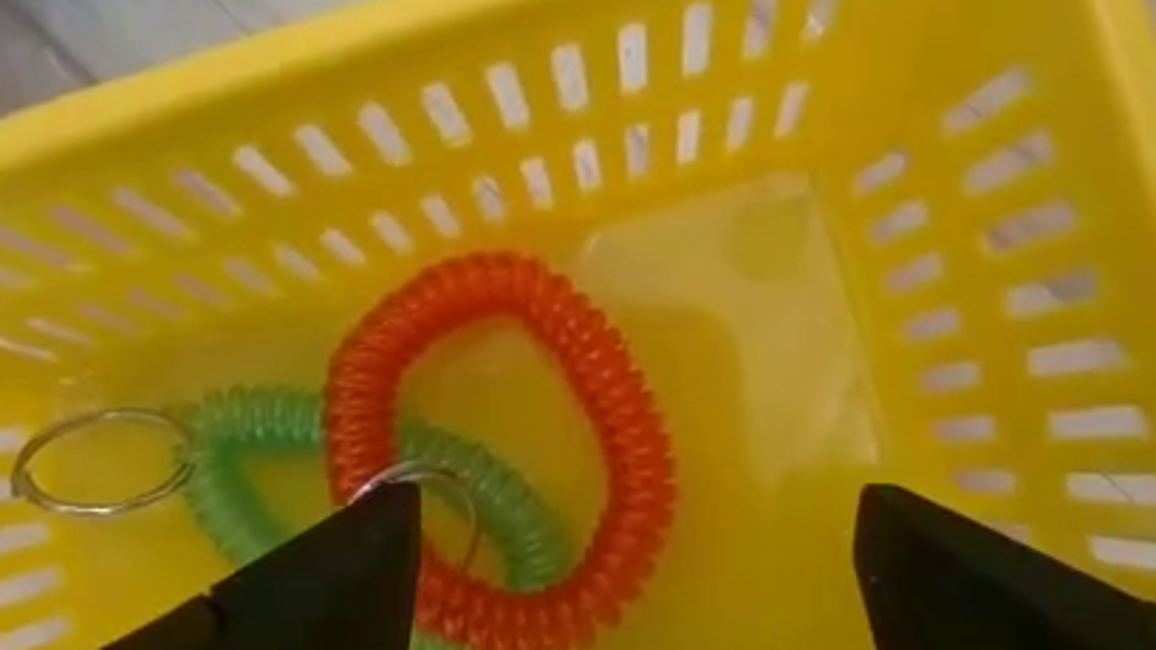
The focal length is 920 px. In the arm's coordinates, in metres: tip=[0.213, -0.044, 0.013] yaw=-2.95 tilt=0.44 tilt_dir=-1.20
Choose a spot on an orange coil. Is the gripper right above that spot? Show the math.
Orange coil: at (510, 625)
Where the gripper would land: (640, 510)
Error right in the picture ≈ -0.017 m
Error up in the picture ≈ -0.014 m
Picture right, in the arm's axes = (cos(yaw), sin(yaw)) = (cos(-2.95), sin(-2.95)) = (-0.982, -0.190)
Picture up, in the arm's axes = (-sin(yaw), cos(yaw)) = (0.190, -0.982)
Move = error right × picture right + error up × picture up = -0.017 × (-0.982, -0.190) + (-0.014) × (0.190, -0.982) = (0.014, 0.017) m
Target = tip + move = (0.213, -0.044) + (0.014, 0.017) = (0.227, -0.027) m
Distance to move = √(0.014² + 0.017²) = 0.022 m
Lined up (within 0.02 m)? 0.022 ≥ 0.02, so no
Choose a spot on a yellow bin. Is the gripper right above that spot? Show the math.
Yellow bin: at (792, 100)
Where the gripper would land: (640, 510)
Error right in the picture ≈ 0.019 m
Error up in the picture ≈ 0.052 m
Picture right, in the arm's axes = (cos(yaw), sin(yaw)) = (cos(-2.95), sin(-2.95)) = (-0.982, -0.190)
Picture up, in the arm's axes = (-sin(yaw), cos(yaw)) = (0.190, -0.982)
Move = error right × picture right + error up × picture up = 0.019 × (-0.982, -0.190) + 0.052 × (0.190, -0.982) = (-0.009, -0.055) m
Target = tip + move = (0.213, -0.044) + (-0.009, -0.055) = (0.204, -0.099) m
Distance to move = √((-0.009)² + (-0.055)²) = 0.056 m
Lined up (within 0.02 m)? 0.056 ≥ 0.02, so no
